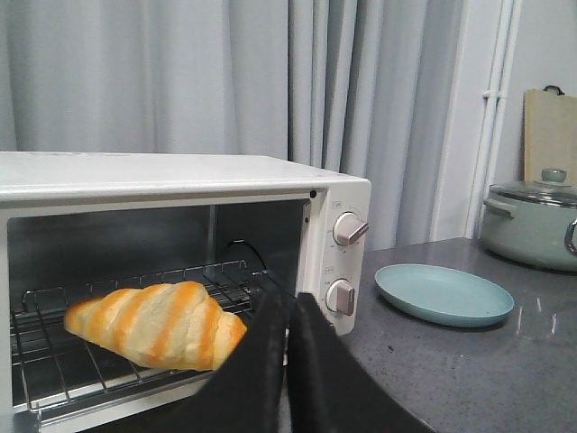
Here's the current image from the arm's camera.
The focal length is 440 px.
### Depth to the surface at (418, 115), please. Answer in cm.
about 92.0cm

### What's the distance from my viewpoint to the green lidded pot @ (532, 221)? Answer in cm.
about 83.1cm

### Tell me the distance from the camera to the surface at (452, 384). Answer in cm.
about 45.1cm

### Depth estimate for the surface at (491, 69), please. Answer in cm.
about 98.8cm

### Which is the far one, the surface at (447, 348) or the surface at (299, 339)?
the surface at (447, 348)

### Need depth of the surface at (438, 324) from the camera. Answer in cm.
about 57.7cm

